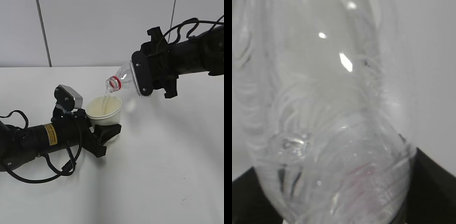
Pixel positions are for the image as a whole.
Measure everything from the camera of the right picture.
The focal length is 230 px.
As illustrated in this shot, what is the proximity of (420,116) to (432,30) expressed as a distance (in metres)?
0.118

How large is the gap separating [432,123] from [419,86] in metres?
0.052

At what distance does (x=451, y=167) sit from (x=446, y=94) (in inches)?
3.61

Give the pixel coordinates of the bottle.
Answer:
(322,140)

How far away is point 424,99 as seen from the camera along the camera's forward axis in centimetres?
30.6

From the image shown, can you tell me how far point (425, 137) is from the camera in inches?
11.81

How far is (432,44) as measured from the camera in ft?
1.010

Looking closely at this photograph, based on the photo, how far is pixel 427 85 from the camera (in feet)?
1.003

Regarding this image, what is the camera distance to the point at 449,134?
0.945 feet

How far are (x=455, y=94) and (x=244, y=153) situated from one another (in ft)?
0.843

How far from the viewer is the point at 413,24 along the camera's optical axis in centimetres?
32.0

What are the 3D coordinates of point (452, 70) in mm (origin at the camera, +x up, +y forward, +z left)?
(54, 294, -140)

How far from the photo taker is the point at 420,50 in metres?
0.315

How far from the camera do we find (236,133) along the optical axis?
0.745 feet

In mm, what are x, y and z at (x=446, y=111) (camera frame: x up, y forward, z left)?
(0, 292, -131)
